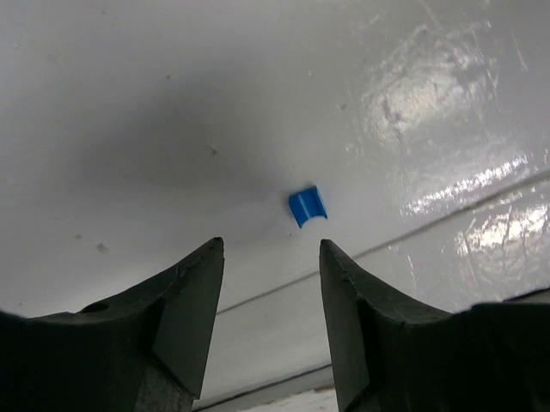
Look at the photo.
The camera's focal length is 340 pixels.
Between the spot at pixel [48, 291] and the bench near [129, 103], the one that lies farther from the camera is the spot at pixel [48, 291].
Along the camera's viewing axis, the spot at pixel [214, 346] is 22.3 centimetres out.
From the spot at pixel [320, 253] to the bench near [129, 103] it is 11.7 centimetres.
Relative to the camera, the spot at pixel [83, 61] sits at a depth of 15.8 centimetres.
